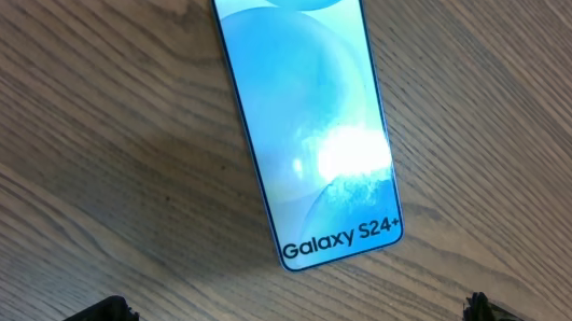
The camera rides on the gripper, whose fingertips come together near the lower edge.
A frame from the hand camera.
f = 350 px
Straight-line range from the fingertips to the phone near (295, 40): 14.2 cm.
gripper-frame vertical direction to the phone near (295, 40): Up.
